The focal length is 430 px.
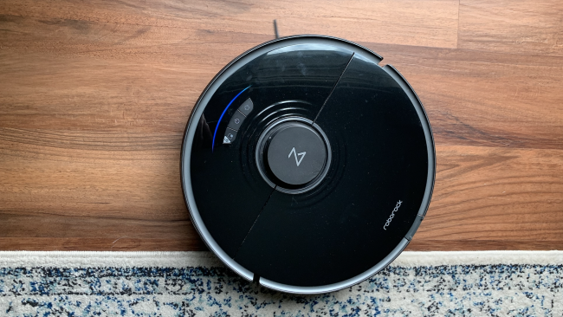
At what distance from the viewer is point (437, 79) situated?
0.77m

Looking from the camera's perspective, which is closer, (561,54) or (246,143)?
(246,143)

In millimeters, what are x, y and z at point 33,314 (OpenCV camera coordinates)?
(-399, 251, 700)

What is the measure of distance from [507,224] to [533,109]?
8.6 inches

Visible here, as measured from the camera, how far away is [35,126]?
2.29 feet

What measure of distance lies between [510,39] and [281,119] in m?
0.47

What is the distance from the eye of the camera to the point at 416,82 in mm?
760

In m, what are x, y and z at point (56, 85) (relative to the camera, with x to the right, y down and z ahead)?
(-0.36, -0.12, 0.70)

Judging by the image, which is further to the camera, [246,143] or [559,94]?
[559,94]

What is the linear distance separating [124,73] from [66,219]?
255 millimetres

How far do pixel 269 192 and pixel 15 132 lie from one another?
42 centimetres

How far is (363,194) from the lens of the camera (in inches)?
26.9

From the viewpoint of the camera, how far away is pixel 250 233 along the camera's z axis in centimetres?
66

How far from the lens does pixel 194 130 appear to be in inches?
25.2

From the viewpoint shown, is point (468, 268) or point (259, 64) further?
point (468, 268)

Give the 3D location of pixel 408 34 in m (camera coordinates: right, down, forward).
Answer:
(0.22, -0.22, 0.76)

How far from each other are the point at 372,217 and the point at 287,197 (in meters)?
0.14

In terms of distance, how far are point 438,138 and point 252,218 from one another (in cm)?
36

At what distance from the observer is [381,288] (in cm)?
75

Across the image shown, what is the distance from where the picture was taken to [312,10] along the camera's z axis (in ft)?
2.45

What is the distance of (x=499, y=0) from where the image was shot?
2.58ft
